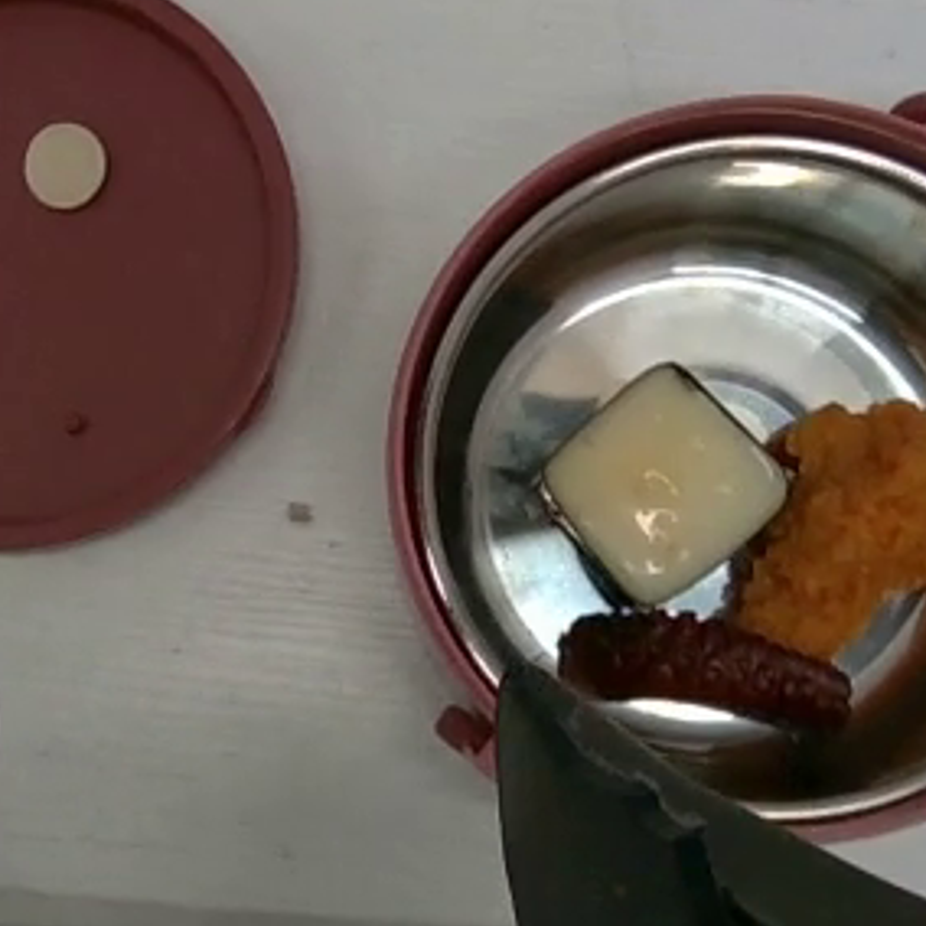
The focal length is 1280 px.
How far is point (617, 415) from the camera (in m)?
0.28
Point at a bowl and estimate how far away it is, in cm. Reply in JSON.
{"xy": [816, 255], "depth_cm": 27.7}
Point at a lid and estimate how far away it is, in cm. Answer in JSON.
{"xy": [11, 259], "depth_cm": 31.9}
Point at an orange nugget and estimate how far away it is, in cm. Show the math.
Position in the image: (888, 503)
Edge pixels: (840, 649), (907, 404)
Size in pixels = sqrt((907 - 840)^2 + (649 - 404)^2) = 254 px
Real size: about 5.4 cm
Depth = focal length * real size / size in pixels = 1280 * 5.4 / 254 = 27.2 cm
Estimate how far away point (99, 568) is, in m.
0.32
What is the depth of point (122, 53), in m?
0.32
